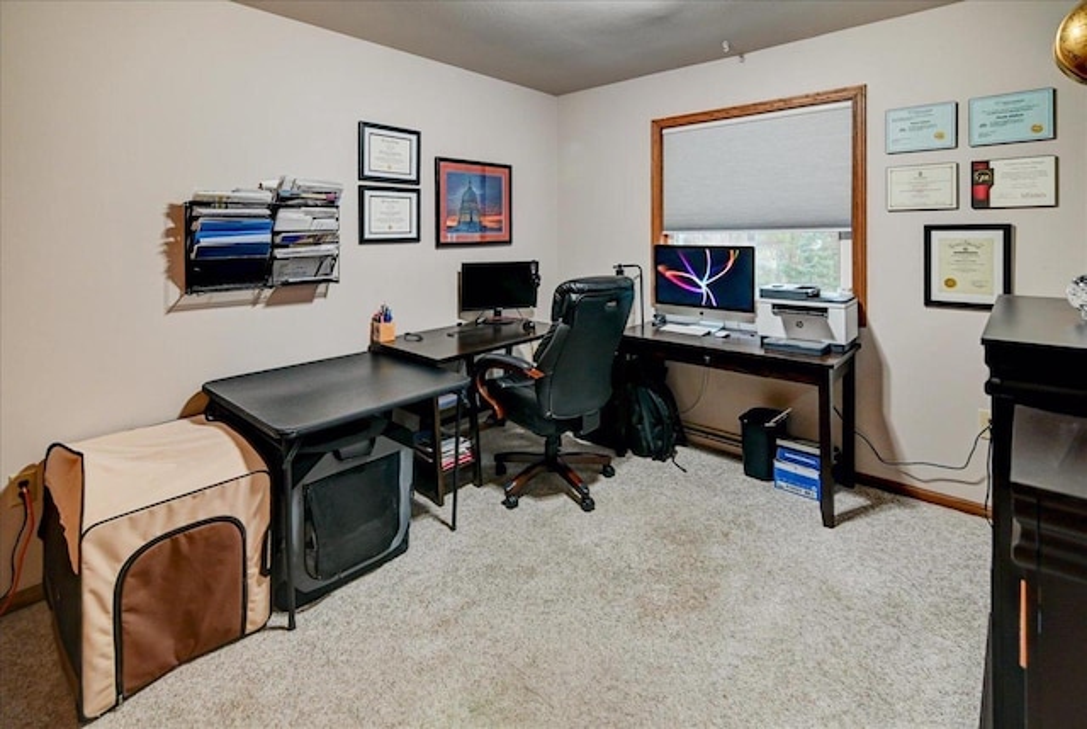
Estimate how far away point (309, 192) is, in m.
2.715
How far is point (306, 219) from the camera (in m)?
2.766
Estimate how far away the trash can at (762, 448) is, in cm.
324.0
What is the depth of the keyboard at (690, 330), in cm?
353.3
